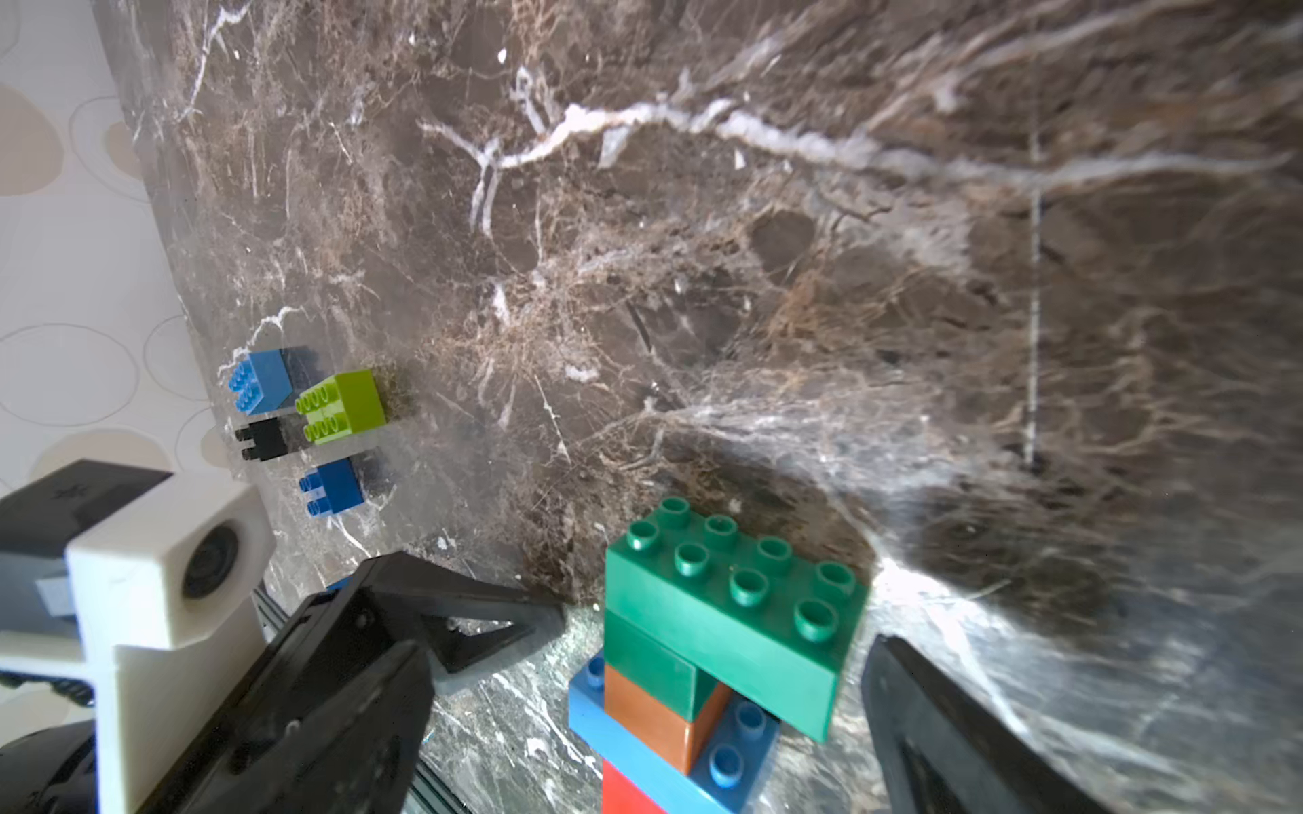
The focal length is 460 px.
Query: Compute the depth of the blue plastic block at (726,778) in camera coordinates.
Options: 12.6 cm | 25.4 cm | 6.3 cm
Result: 12.6 cm
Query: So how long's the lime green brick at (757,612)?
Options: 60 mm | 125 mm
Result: 60 mm
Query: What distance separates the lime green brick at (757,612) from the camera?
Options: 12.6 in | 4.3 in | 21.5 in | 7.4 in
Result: 4.3 in
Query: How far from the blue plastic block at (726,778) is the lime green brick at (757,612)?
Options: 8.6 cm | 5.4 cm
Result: 5.4 cm
